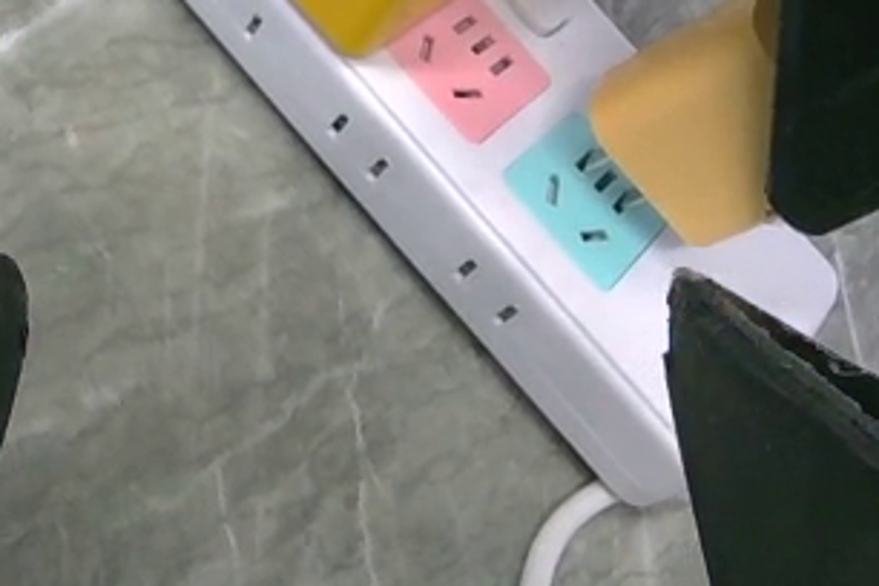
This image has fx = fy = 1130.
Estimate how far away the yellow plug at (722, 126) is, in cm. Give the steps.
Real size ~ 3.9 cm
Edges: (672, 36), (769, 209)
Size in pixels = sqrt((769 - 672)**2 + (209 - 36)**2) = 198 px
Distance from the camera = focal length * real size / size in pixels = 1130 * 3.9 / 198 = 22.3 cm
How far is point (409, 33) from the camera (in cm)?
24.8
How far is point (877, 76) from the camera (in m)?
0.184
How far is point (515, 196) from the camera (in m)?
0.241
